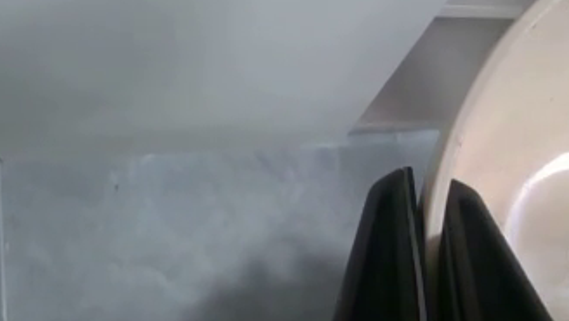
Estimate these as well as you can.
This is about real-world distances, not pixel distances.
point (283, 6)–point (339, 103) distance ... 9.1 in
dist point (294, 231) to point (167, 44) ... 17.6 in
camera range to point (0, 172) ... 31.5 in
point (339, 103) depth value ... 24.7 in
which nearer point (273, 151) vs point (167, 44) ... point (167, 44)
